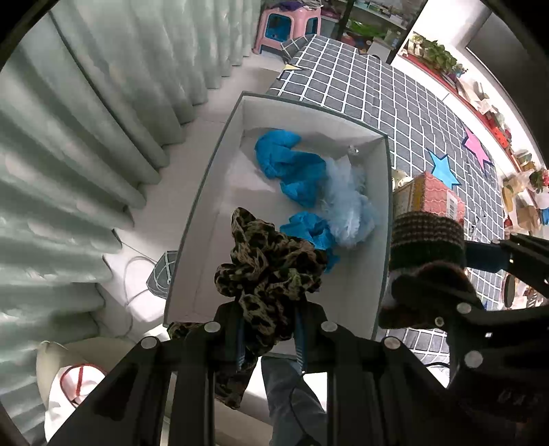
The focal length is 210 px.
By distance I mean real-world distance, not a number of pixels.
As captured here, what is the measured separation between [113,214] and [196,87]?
69.8cm

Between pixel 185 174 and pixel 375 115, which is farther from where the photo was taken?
pixel 185 174

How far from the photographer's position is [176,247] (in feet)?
2.628

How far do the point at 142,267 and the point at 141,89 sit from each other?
699 millimetres

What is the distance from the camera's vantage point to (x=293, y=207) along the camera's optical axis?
289 millimetres

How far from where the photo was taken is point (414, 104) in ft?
1.258

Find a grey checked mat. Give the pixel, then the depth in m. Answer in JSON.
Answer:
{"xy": [387, 96], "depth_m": 0.375}

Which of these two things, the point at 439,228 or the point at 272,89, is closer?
the point at 439,228

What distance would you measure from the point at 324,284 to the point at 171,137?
2.970ft

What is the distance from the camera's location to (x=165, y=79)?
1.847 feet

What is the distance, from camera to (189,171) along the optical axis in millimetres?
866

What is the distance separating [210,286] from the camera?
25.8 centimetres

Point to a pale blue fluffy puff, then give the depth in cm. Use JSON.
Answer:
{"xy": [347, 202], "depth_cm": 23.0}

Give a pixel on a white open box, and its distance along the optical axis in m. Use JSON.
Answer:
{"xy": [213, 171], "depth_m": 0.205}

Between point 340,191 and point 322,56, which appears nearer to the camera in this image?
point 340,191

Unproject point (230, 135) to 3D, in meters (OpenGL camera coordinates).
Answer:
(-0.047, 0.118, -0.230)

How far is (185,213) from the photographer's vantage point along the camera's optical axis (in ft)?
2.727

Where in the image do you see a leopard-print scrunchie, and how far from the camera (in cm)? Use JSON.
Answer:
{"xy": [269, 264], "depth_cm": 9.7}

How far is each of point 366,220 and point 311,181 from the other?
3.42 inches

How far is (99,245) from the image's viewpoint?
0.614m

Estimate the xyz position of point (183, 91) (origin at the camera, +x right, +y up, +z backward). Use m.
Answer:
(-0.376, 0.623, -0.710)
